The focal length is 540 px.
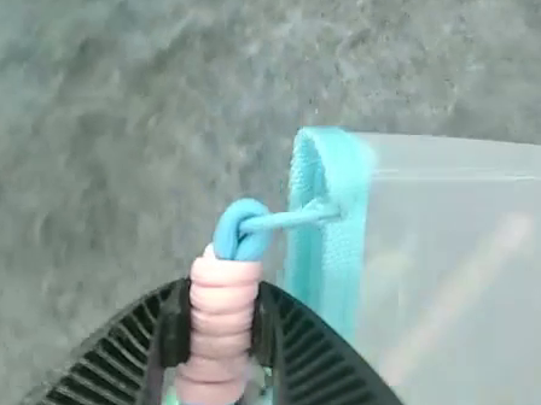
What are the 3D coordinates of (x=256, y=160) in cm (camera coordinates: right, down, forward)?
(-0.5, -1.6, 21.0)

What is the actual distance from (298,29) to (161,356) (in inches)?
5.25

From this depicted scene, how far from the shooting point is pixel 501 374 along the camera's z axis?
227 millimetres

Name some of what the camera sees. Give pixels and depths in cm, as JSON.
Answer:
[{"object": "pouch", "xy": [461, 322], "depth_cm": 22.2}]

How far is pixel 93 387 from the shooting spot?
94 millimetres

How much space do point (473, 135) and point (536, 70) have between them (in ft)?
0.107

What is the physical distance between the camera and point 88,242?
213 millimetres

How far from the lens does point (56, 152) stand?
205 millimetres

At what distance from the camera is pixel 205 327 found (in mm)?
128

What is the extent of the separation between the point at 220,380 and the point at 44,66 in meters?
0.135

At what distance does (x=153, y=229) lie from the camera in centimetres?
21.4

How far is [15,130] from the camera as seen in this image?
0.665 ft

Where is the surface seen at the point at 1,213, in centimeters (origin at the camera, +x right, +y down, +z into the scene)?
(-10.4, 0.4, 20.9)

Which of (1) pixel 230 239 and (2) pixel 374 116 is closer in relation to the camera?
(1) pixel 230 239

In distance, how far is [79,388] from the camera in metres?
0.094

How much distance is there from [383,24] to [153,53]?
3.33 inches

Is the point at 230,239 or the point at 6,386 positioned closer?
the point at 230,239
